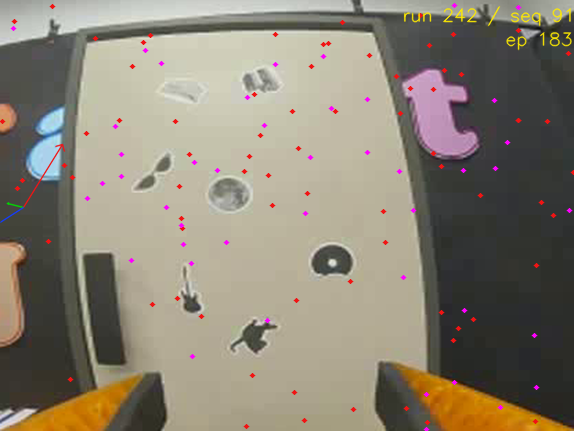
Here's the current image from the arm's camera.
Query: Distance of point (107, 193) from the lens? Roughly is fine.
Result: 499 mm or so.
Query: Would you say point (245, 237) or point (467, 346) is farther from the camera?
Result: The more distant is point (467, 346).
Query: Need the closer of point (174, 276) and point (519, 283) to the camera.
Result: It's point (174, 276).
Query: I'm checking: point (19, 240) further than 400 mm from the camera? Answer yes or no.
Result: yes
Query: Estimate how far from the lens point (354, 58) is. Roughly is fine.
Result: It's 559 mm away.
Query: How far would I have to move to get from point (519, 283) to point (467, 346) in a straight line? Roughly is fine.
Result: roughly 205 mm
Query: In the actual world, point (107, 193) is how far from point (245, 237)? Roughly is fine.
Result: Straight line: 173 mm.
